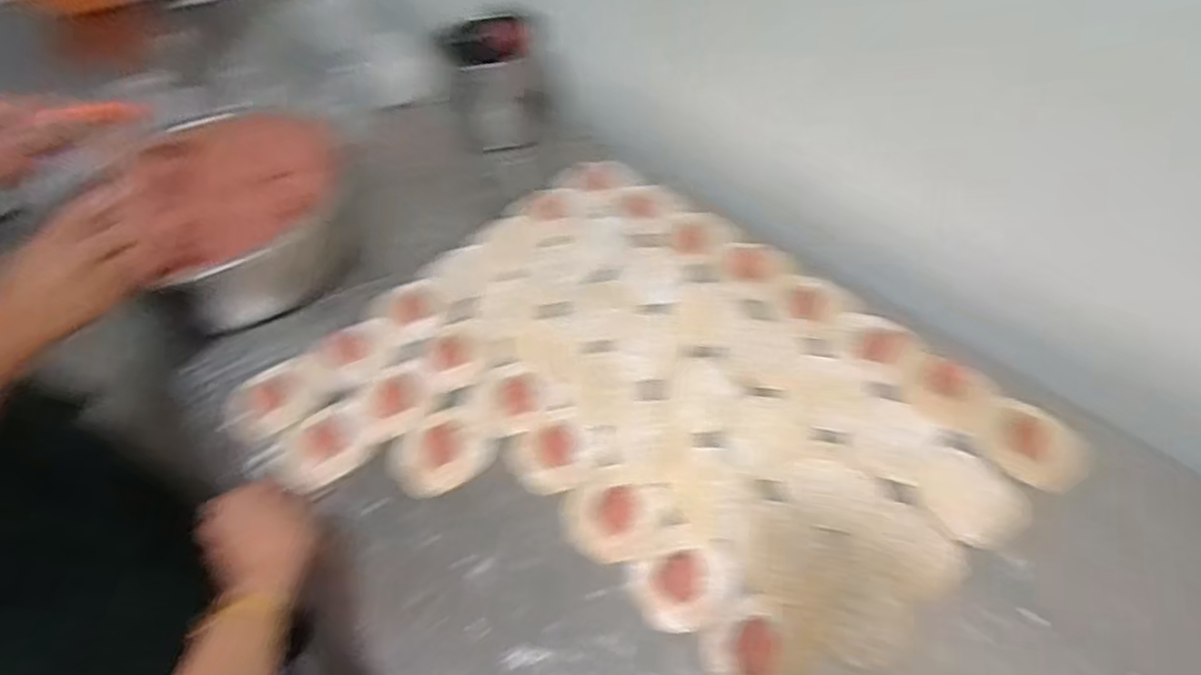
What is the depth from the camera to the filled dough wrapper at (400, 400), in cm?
68.5
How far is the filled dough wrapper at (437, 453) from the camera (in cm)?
64.6
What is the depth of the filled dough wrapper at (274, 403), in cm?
69.8
